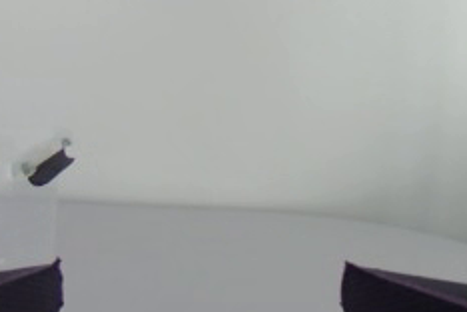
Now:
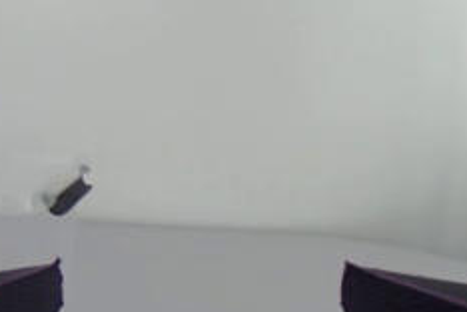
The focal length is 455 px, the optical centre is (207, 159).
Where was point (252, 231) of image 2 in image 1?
[238, 210]
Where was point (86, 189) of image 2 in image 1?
[68, 161]
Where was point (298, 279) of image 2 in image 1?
[285, 257]
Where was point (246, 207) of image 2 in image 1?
[232, 186]
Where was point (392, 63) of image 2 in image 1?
[379, 42]
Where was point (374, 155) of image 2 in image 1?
[361, 134]
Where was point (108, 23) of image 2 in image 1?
[93, 1]
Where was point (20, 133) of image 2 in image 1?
[5, 113]
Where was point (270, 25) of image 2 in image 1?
[256, 3]
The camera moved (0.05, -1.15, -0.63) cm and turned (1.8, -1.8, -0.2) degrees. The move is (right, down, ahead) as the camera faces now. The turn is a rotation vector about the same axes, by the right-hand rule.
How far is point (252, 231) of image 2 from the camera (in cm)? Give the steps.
Match in image 1: (238, 210)
Lens distortion: small
With the camera's turn undone = (238, 210) rotated by (-1.8, 1.8, 0.2) degrees = (252, 225)
Disparity in y = 225 − 231 = -6 px, too small to triangulate
Estimated depth ≈ 80.7 cm
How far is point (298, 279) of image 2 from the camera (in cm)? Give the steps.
Match in image 1: (285, 257)
Lens distortion: small
With the camera's turn undone = (285, 257) rotated by (-1.8, 1.8, 0.2) degrees = (300, 273)
Disparity in y = 273 − 279 = -6 px, too small to triangulate
Estimated depth ≈ 60.8 cm
